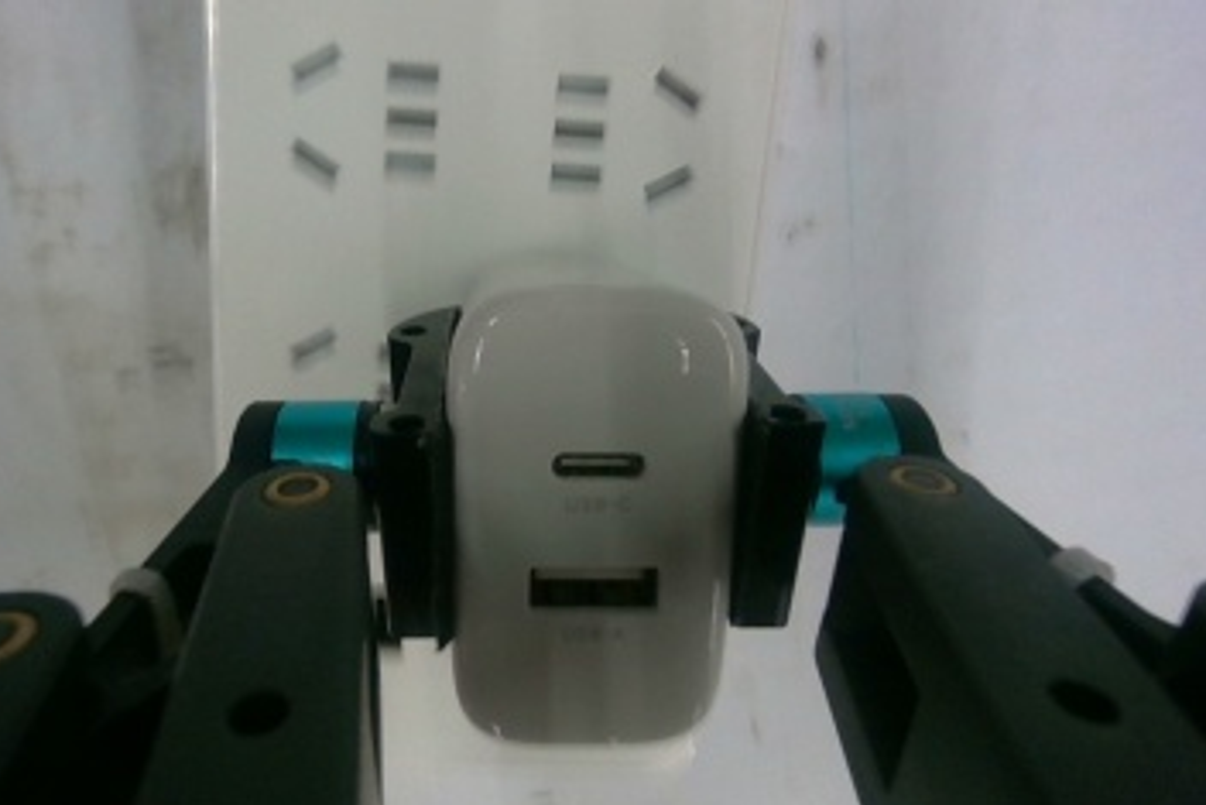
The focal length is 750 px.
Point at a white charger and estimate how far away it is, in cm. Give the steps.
Position in the image: (594, 368)
Edge pixels: (599, 286), (599, 741)
Size in pixels = 741 - 286 = 455 px
Physical size ~ 4.1 cm
Distance = focal length * physical size / size in pixels = 750 * 4.1 / 455 = 6.8 cm
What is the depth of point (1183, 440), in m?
0.156
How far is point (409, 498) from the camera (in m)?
0.064
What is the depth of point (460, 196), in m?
0.114
